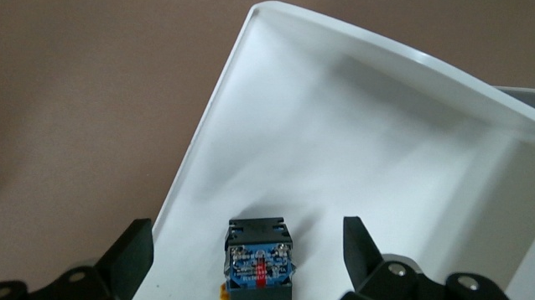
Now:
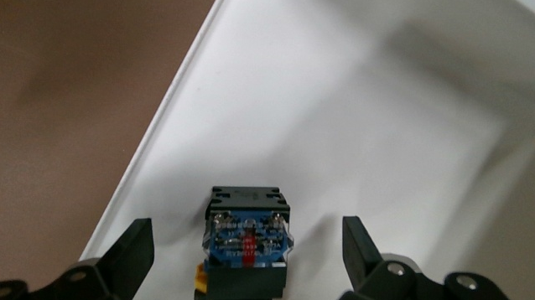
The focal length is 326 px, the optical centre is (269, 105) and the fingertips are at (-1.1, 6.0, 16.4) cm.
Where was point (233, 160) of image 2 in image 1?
[244, 198]
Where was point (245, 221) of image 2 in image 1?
[256, 252]
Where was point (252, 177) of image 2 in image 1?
[261, 210]
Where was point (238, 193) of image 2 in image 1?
[250, 227]
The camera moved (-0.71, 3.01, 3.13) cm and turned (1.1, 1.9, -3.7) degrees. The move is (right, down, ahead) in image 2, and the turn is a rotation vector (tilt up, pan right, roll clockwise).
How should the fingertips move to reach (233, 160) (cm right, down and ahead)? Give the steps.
Match in image 1: (244, 198)
Lens distortion: small
With the camera's turn undone = (244, 198) rotated by (-1.1, -1.9, 3.7) degrees = (227, 203)
Shift in y = 203 − 160 = 43 px
Pixels from centre = 203 − 105 = 98 px
Depth = (focal length × move down − pixels from centre × move ahead) / shift = (326 × 3.01 − 98 × 3.13) / 43 = (981.26 − 306.74) / 43 = 674.52 / 43 = 15.7 cm
Right of the camera = (x − centre x) × depth / focal length = (233 − 269) × 15.7 / 326 = -1.7 cm
Down from the camera = (y − centre y) × depth / focal length = (160 − 105) × 15.7 / 326 = 2.6 cm
From the fingertips = (right, down, depth) − fingertips = (-1.7, 2.6, 15.7) − (-1.1, 6.0, 16.4) = (-0.6, -3.4, -0.7) cm
Would closing now pinch that exact spot? no
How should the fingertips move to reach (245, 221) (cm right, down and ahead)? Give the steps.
Match in image 1: (256, 252)
Lens distortion: small
With the camera's turn undone = (256, 252) rotated by (-1.1, -1.9, 3.7) degrees = (235, 258)
Shift in y = 258 − 221 = 37 px
Pixels from centre = 258 − 105 = 153 px
Depth = (focal length × move down − pixels from centre × move ahead) / shift = (326 × 3.01 − 153 × 3.13) / 37 = (981.26 − 478.89) / 37 = 502.37 / 37 = 13.6 cm
Right of the camera = (x − centre x) × depth / focal length = (245 − 269) × 13.6 / 326 = -1.0 cm
Down from the camera = (y − centre y) × depth / focal length = (221 − 105) × 13.6 / 326 = 4.8 cm
From the fingertips = (right, down, depth) − fingertips = (-1.0, 4.8, 13.6) − (-1.1, 6.0, 16.4) = (0.1, -1.2, -2.8) cm
Would closing now pinch that exact spot? maybe
